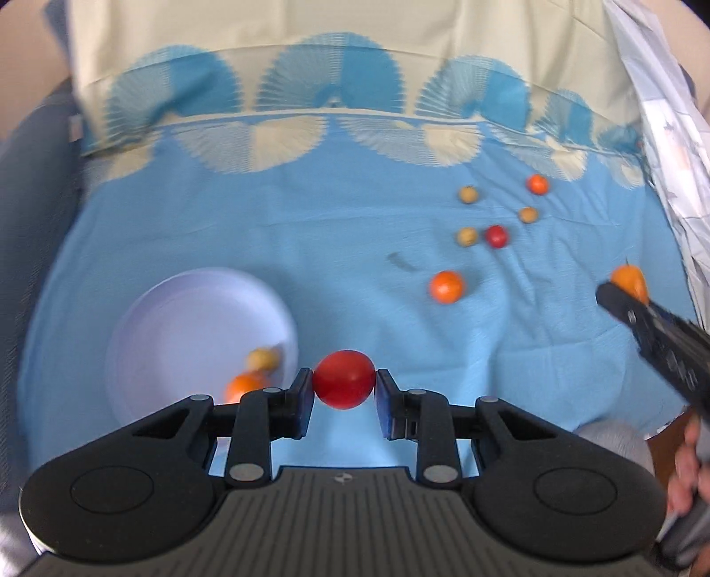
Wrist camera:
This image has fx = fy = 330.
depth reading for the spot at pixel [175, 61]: 37.9 cm
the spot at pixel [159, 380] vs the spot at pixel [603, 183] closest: the spot at pixel [159, 380]
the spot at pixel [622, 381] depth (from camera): 30.8 cm
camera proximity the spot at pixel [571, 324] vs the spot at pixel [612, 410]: the spot at pixel [612, 410]
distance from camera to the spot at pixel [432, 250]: 39.5 cm
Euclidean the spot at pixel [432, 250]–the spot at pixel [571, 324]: 21.0 cm
